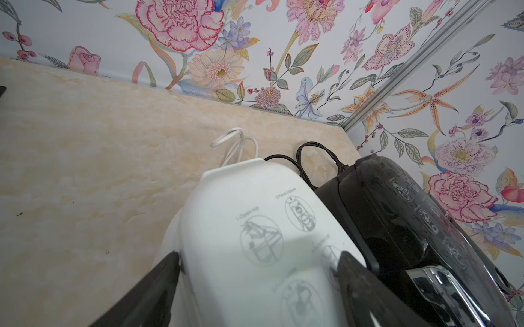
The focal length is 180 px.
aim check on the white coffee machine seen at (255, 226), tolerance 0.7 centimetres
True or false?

False.

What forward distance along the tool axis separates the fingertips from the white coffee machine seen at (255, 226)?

About 7 millimetres.

